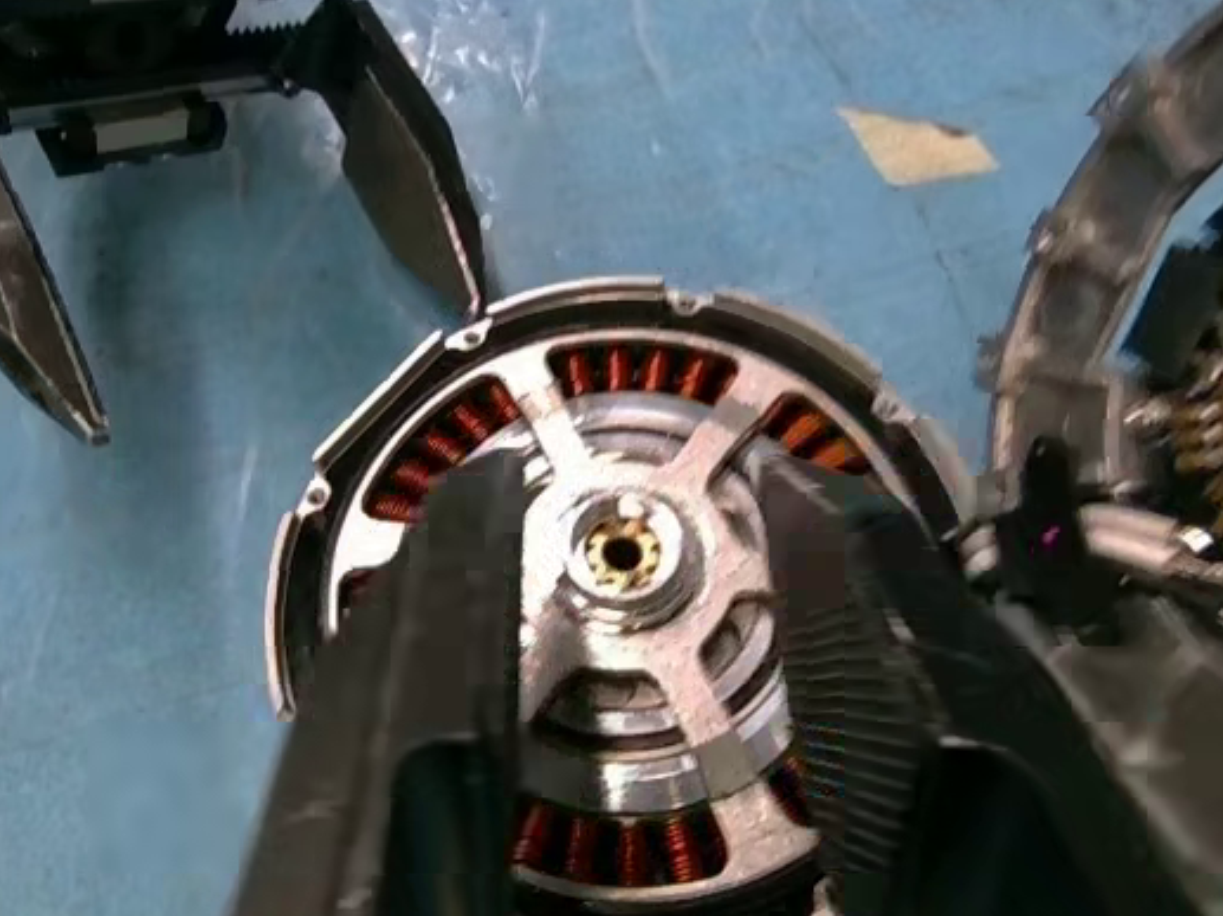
**Please tell me how long the small pale scrap near (x=911, y=155) is.**
Estimated 2.8 centimeters.

**Report the depth value at the small pale scrap near (x=911, y=155).**
Looks like 20.2 centimeters.

